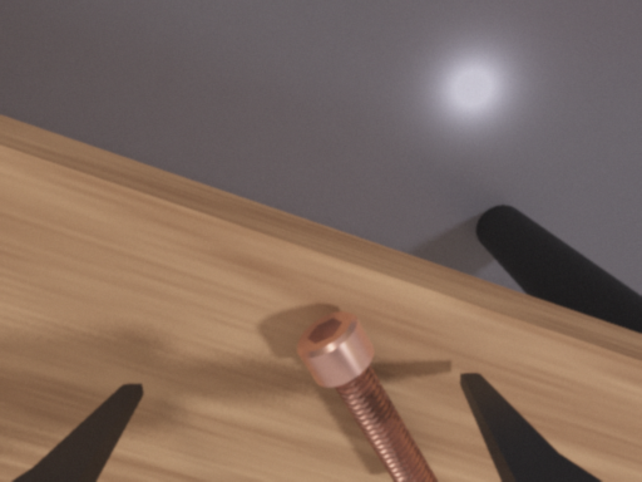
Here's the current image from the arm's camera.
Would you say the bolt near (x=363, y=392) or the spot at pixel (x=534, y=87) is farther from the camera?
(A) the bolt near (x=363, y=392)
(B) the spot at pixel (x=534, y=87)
B
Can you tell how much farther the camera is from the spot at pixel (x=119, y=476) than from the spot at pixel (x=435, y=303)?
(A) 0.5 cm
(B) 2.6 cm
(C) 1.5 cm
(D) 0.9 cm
B
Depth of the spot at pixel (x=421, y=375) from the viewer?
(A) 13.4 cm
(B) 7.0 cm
A
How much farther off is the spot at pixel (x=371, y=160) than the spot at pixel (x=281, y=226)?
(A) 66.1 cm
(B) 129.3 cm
A
